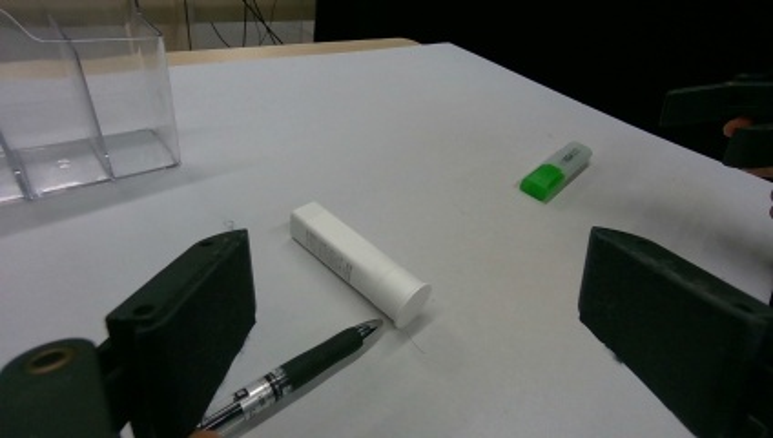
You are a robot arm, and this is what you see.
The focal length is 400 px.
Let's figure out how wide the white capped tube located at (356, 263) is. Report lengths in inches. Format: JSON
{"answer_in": 0.9}

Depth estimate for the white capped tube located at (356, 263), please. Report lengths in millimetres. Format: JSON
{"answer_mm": 204}

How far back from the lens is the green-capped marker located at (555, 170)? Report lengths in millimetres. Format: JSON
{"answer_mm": 340}

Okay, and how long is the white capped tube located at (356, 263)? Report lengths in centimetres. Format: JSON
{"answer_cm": 9.0}

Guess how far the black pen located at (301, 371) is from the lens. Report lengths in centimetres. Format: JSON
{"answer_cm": 16.5}

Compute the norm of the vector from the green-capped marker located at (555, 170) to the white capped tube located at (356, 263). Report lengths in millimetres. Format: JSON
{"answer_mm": 221}

